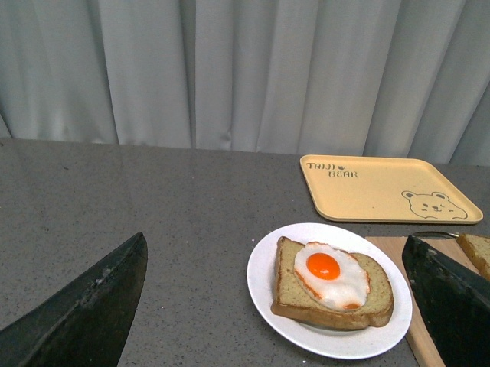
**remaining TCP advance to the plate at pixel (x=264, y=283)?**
0.194 metres

